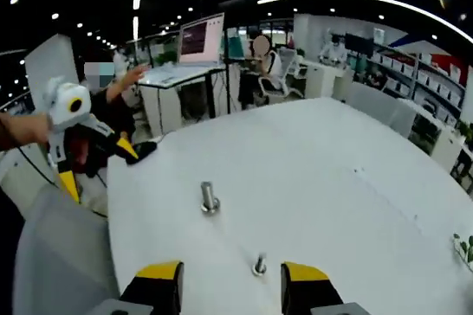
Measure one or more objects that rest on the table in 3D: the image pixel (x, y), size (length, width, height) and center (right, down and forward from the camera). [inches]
silver metal bolt: [259, 268]; [0.8, 0.7, 1.2]; [1.4, 6.0, 8.8] in
silver metal bolt: [210, 204]; [1.2, 0.8, 2.6]; [-1.9, 2.9, 12.1] in

